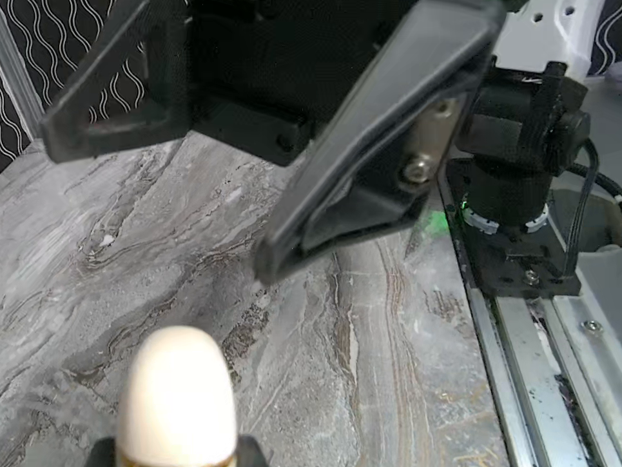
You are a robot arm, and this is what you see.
Need the farther of point 378,366 and the case at 176,458 from the camera.
point 378,366
quick q: point 53,386 farther from cam than point 37,180?
no
Work out how much farther point 541,203 lies from the camera than point 62,442 does. Use inches.
5
Find which of point 35,39 and point 457,237 lies farther from the camera.
point 35,39
Point 62,442 and the case at 176,458: distance? Use inches.
14
Estimate, in the real 3D scene, the distance from point 457,237 to point 541,203. Use inches.
3
Point 35,39 from point 53,386, distance? Use inches.
26
